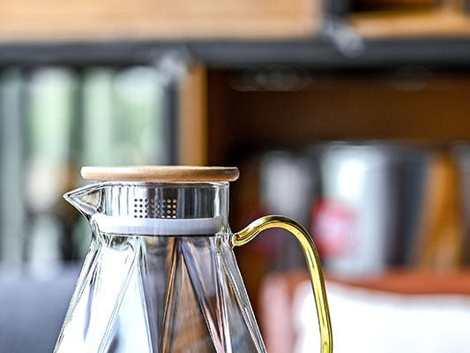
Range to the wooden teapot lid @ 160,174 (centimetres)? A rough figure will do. 110
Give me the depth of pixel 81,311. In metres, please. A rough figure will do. 1.14
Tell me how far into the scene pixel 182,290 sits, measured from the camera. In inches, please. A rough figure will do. 45
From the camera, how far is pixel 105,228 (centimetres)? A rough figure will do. 114
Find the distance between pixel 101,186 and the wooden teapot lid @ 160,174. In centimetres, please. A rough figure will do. 5
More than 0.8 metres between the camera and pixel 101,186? yes
